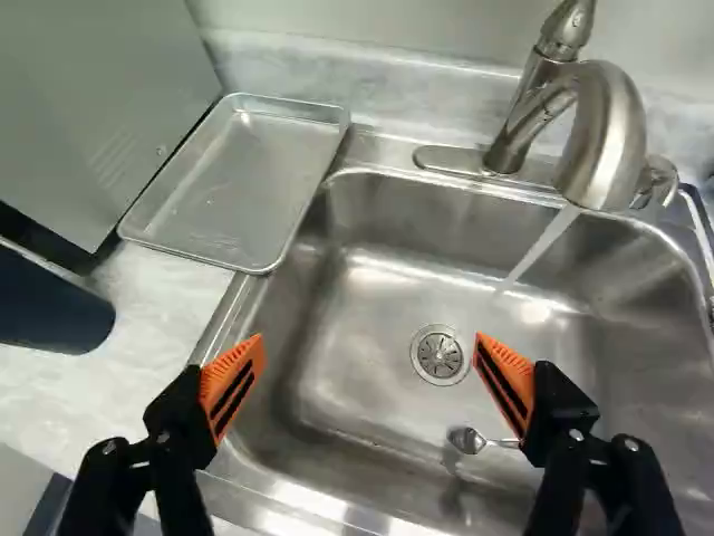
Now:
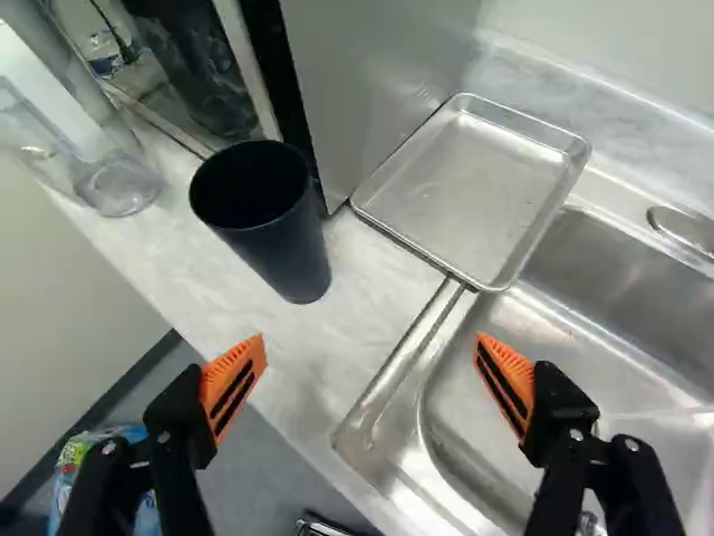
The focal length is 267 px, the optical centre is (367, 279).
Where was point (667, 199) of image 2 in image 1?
[431, 137]
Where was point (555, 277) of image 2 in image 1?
[382, 236]
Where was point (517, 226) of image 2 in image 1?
[297, 203]
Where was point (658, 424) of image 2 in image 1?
[507, 331]
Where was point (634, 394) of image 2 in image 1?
[480, 313]
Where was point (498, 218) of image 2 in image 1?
[279, 201]
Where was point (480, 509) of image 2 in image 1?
[289, 481]
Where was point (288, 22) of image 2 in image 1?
out of view
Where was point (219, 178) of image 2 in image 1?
out of view
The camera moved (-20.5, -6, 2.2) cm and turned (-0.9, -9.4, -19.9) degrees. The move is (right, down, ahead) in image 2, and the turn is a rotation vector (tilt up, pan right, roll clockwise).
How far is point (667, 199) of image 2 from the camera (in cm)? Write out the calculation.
In image 1: (431, 137)
Lens distortion: too large to triangulate
Depth ≈ 39.4 cm
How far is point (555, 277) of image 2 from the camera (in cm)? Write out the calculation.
In image 1: (382, 236)
Lens distortion: small
Corrected for the turn = (382, 236) rotated by (0.9, 9.4, 19.9) degrees = (441, 246)
Disparity in x = 441 - 555 = -114 px
Pixels from centre = 441 - 367 = 74 px
Depth = (focal length × move right - pixels from centre × move ahead) / disparity = (267 × (-20.5) - 74 × 2.2) / (-114) = (-5473.5 - 162.8) / (-114) = -5636.3 / (-114) = 49.4 cm
